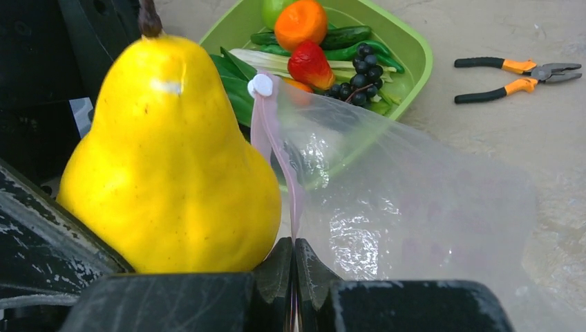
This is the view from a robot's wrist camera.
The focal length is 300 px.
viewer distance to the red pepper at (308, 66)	425 mm
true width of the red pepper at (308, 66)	51 mm
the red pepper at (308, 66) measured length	73 mm
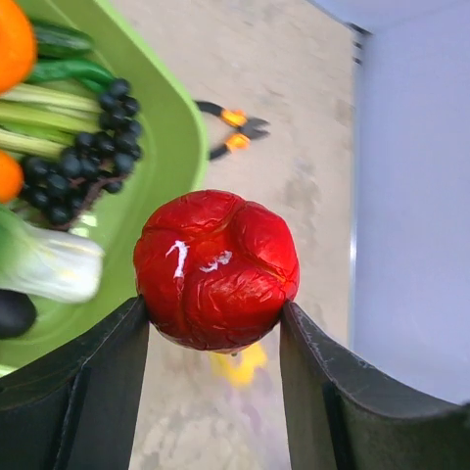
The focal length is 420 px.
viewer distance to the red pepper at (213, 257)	135 mm
